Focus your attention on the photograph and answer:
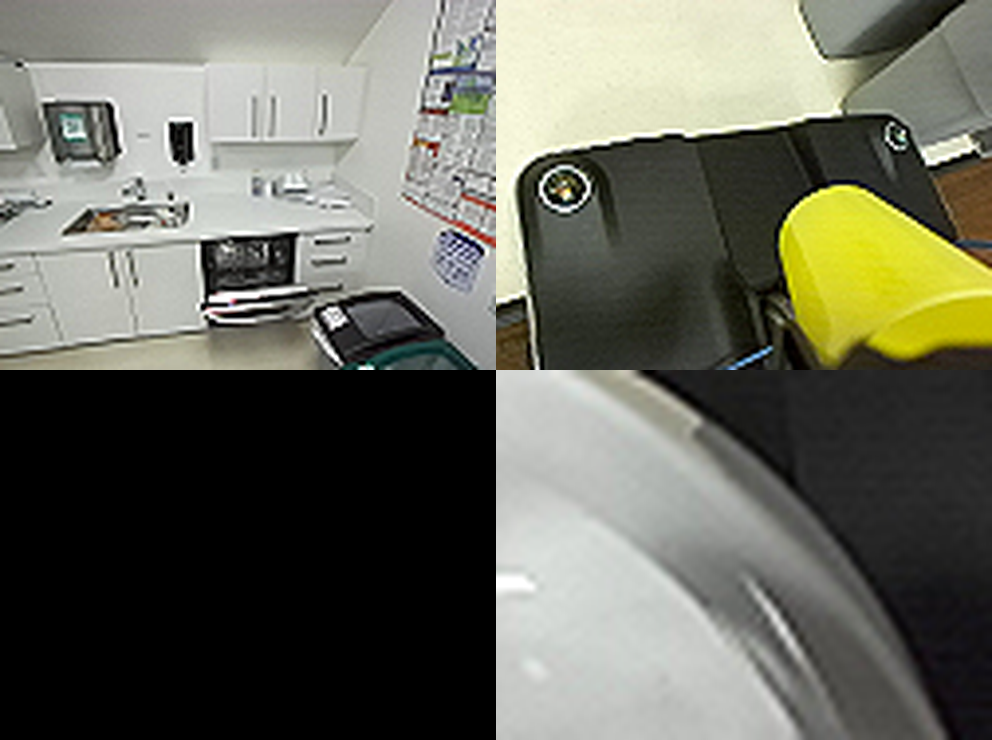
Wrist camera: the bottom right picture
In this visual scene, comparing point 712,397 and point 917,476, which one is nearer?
point 917,476

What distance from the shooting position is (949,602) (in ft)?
1.323

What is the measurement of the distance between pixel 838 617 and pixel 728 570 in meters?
0.021

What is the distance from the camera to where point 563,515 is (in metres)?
0.161

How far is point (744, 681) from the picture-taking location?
0.521 ft

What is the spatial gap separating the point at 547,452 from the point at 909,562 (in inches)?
12.68

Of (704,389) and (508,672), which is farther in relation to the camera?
(704,389)

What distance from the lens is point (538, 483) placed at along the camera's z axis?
0.485 feet

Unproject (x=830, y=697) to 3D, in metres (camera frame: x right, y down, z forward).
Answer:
(0.015, 0.025, 0.130)

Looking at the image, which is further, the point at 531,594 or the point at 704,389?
the point at 704,389

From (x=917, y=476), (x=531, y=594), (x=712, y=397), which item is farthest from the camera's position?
(x=712, y=397)

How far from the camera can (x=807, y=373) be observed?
1.482ft

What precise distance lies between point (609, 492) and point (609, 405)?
0.056 ft

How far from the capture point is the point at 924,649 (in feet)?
1.320

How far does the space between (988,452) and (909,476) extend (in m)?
0.046

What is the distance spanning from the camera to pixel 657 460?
0.114 meters

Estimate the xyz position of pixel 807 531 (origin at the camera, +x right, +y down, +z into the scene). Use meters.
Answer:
(0.012, -0.005, 0.140)

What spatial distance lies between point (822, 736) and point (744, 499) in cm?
4.9

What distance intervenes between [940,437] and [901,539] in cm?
6.5

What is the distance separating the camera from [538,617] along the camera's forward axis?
173mm

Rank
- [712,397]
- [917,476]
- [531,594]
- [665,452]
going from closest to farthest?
[665,452], [531,594], [917,476], [712,397]

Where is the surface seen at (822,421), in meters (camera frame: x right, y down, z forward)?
(0.050, -0.085, 0.444)

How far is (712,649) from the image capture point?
0.160 meters
